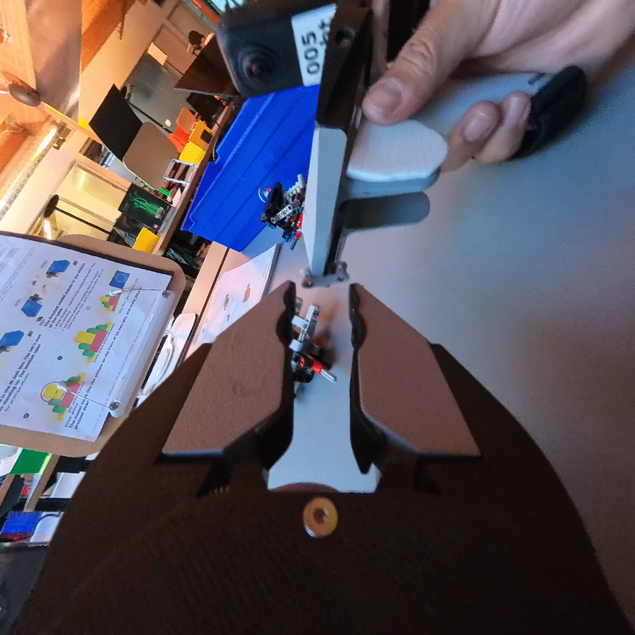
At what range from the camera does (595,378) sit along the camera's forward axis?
11.4 cm

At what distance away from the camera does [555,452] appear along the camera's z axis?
0.12 m

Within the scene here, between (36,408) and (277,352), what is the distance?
0.54 metres

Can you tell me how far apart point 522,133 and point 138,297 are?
561 millimetres

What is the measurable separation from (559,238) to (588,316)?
0.145ft

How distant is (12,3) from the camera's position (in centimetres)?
379.8

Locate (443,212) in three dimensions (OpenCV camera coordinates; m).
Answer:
(0.090, -0.075, 0.206)

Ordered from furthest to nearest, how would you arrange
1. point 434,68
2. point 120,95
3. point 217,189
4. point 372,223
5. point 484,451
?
point 120,95 > point 217,189 > point 372,223 > point 434,68 > point 484,451

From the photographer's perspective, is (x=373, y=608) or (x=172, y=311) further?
(x=172, y=311)

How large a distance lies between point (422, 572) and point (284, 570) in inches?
0.81

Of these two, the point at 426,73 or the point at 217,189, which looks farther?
the point at 217,189

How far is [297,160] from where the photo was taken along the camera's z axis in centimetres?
39.3

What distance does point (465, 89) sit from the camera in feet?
0.48

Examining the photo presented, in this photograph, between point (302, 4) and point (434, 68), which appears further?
point (302, 4)

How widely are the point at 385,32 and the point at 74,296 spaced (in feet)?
1.89

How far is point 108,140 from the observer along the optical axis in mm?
1544

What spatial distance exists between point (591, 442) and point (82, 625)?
0.15 m

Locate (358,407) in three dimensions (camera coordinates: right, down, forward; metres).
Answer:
(0.010, 0.022, 0.074)

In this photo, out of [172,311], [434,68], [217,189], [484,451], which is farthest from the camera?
[172,311]

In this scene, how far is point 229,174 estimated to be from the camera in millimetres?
404

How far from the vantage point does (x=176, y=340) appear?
2.028 feet

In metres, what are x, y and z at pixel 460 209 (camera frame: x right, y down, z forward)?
(0.097, -0.074, 0.195)

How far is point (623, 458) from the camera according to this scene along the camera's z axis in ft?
0.33
